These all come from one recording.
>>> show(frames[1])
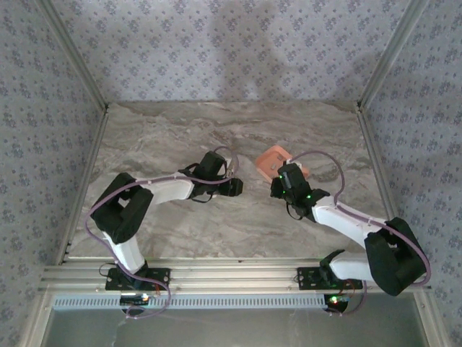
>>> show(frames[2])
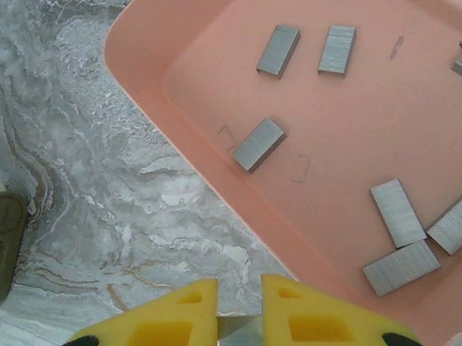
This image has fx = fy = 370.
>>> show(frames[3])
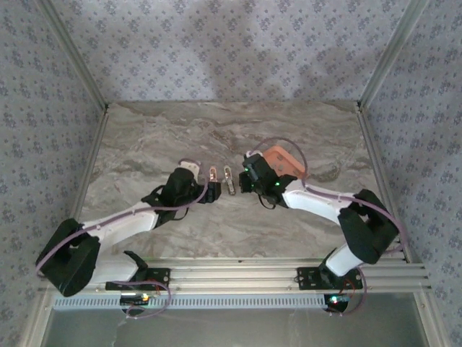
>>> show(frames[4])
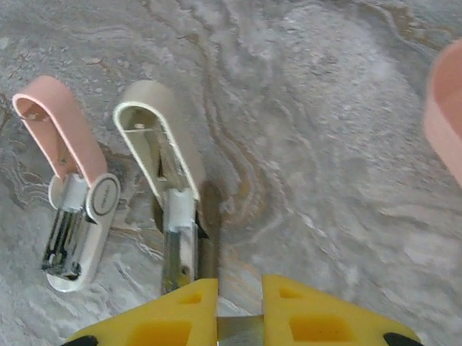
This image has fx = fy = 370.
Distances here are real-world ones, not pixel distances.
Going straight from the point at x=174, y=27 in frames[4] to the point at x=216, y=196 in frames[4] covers 12 cm.
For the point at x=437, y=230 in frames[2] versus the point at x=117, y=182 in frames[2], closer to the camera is the point at x=437, y=230 in frames[2].
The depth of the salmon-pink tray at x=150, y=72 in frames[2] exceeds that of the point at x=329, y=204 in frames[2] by 3 cm.
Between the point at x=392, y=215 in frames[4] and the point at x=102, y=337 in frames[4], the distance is 14 cm.
